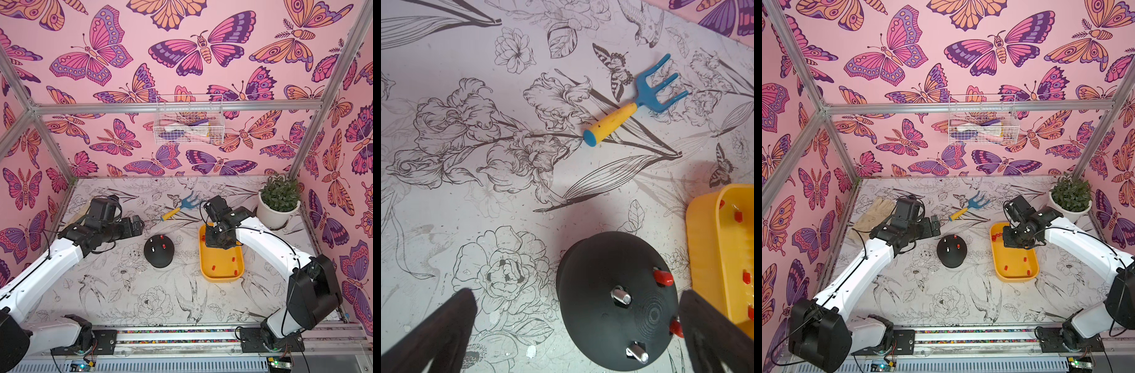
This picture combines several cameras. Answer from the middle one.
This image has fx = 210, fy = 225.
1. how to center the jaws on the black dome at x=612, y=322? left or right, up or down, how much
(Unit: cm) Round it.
right 3 cm, down 8 cm
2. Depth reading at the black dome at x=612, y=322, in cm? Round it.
16 cm
